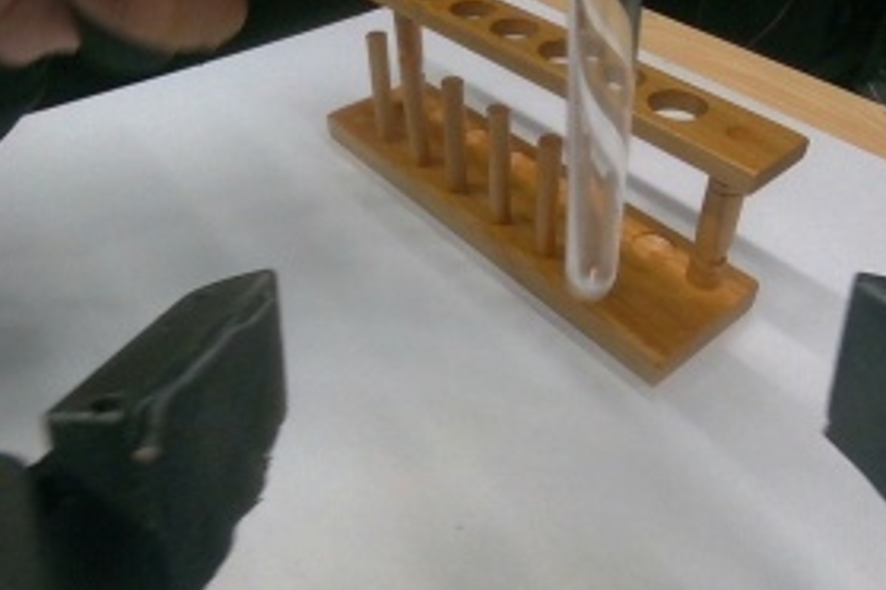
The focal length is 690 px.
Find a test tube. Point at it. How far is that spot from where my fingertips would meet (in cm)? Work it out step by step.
Where the fingertips would meet: at (542, 312), depth ≈ 11.2 cm
Test tube: at (595, 115), depth ≈ 14.4 cm
Ahead = object depth − fingertip depth = 14.4 − 11.2 = 3.2 cm
Right of the fingertips ≈ 1.4 cm
Down from the fingertips ≈ -3.9 cm
Distance = √(ahead² + right² + down²) = √(3.2² + 1.4² + (-3.9)²) = 5.2 cm
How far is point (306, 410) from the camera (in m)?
0.26
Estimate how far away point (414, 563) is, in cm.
21.9
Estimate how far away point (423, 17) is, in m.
0.33
